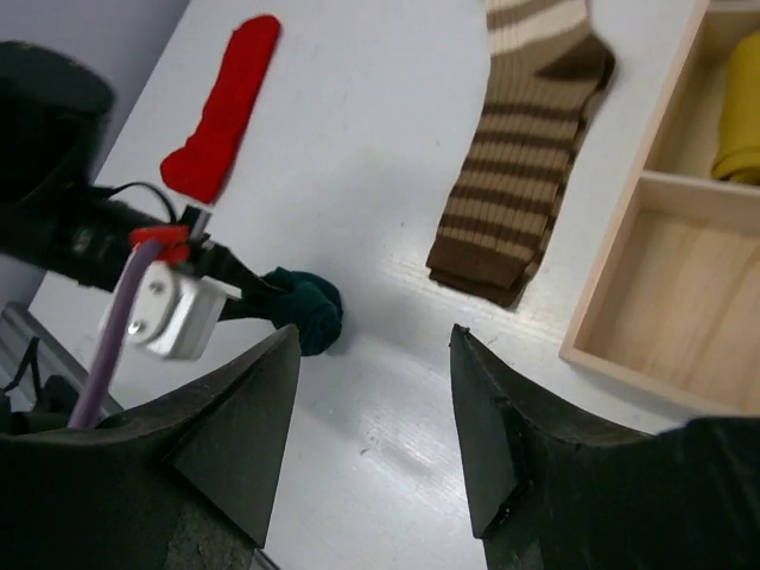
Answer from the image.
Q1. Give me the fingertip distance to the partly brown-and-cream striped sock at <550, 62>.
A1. 30.0 cm

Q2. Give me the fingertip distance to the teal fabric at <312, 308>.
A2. 20.6 cm

